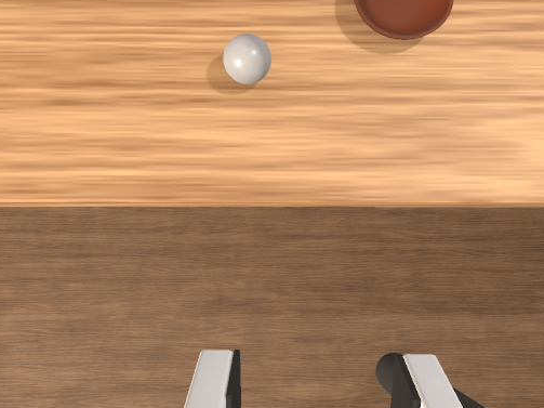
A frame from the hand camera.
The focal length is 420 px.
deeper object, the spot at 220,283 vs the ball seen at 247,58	The spot at 220,283.
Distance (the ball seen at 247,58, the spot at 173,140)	9.2 cm.
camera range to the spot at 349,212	108.7 cm.
